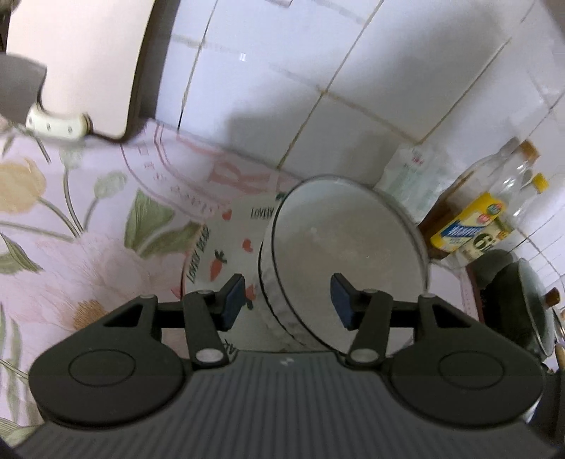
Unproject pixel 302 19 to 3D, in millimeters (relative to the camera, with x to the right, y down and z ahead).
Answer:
(18, -204, 212)

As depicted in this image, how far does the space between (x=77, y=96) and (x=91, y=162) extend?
0.089 m

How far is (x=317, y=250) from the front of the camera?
0.161 meters

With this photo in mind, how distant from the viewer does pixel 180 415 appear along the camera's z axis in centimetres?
3.9

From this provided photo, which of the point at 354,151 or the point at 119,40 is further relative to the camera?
the point at 354,151

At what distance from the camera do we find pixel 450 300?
0.369 meters

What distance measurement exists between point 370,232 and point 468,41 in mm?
260

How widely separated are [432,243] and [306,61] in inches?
12.92

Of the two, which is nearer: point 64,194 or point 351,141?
point 64,194

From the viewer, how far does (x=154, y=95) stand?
11.16 inches

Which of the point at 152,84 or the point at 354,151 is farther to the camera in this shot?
the point at 354,151

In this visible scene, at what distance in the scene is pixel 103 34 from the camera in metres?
0.173

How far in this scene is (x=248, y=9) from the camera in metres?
0.205

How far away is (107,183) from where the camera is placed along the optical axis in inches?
9.22

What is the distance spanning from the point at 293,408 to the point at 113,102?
1.043 feet

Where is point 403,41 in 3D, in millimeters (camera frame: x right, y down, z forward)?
(128, -191, 215)

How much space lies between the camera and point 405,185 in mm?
316

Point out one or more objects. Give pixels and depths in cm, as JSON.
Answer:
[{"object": "wall tiles", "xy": [406, 64], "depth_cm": 23.5}]
